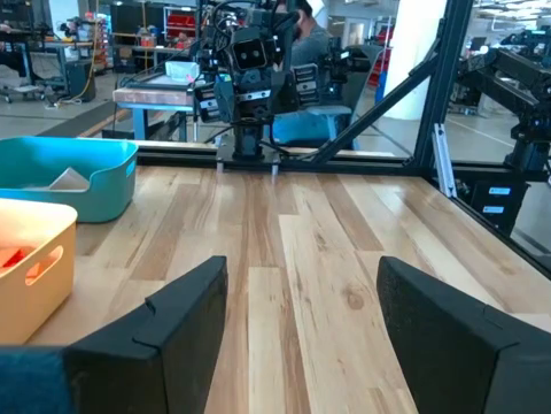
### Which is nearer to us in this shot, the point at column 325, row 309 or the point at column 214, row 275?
The point at column 214, row 275

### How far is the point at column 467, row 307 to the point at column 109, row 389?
6.6 centimetres

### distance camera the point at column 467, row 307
7.5 centimetres

